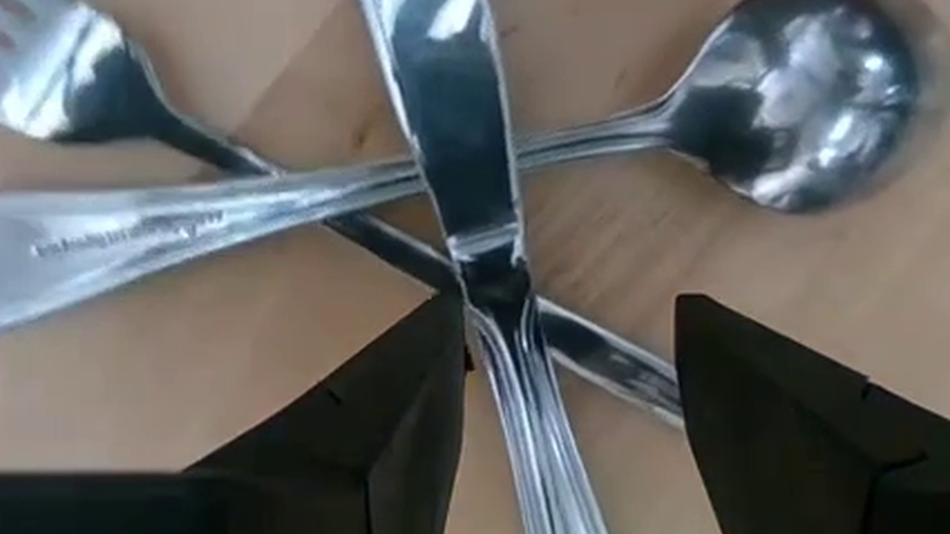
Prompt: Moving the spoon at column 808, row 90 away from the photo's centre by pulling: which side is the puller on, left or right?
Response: Right.

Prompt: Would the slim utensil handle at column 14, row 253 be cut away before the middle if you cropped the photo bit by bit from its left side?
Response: Yes.

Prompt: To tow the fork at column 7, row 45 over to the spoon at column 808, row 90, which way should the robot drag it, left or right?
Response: Right.

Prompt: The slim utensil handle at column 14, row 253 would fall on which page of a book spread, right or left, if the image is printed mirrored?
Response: Right.

